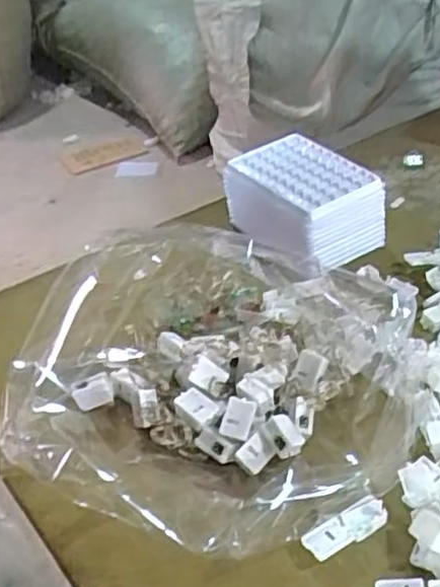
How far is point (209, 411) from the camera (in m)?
0.45
